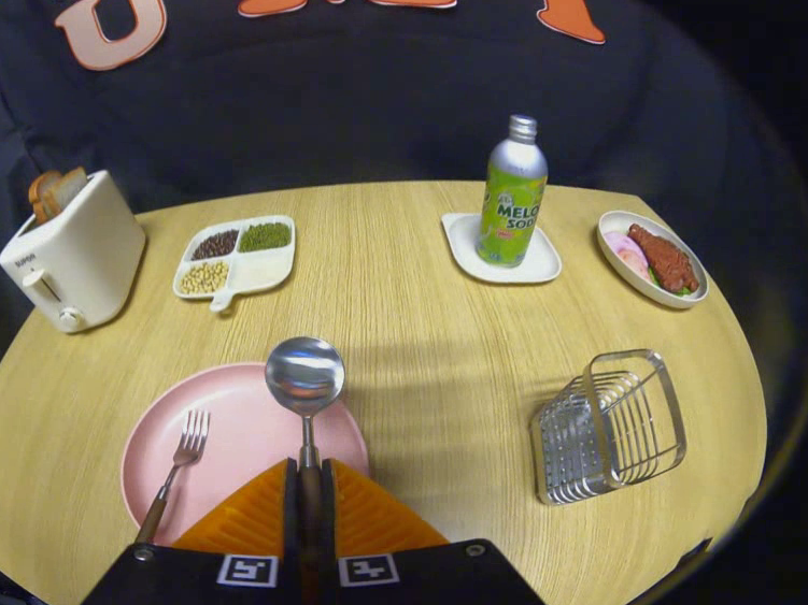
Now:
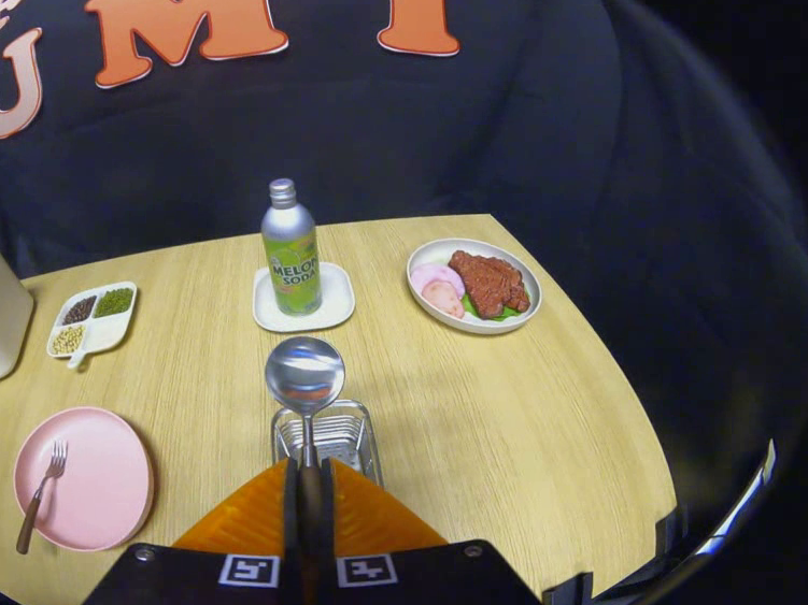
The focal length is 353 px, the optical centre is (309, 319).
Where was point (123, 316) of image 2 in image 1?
[283, 252]
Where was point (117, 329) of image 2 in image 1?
[277, 266]
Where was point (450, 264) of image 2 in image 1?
[630, 236]
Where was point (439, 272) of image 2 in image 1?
[623, 242]
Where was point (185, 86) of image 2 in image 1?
[346, 24]
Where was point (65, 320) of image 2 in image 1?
[195, 256]
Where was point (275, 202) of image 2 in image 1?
[515, 135]
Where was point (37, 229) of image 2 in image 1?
[142, 167]
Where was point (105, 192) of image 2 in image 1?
[241, 126]
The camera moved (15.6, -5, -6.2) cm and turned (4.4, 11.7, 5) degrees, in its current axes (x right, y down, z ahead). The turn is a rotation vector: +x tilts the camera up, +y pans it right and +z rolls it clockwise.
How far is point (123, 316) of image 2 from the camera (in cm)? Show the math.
Match in image 1: (283, 252)
Lens distortion: too large to triangulate
Depth by eye ≈ 48.2 cm
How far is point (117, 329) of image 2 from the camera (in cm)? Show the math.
Match in image 1: (277, 266)
Lens distortion: too large to triangulate
Depth by eye ≈ 46.4 cm
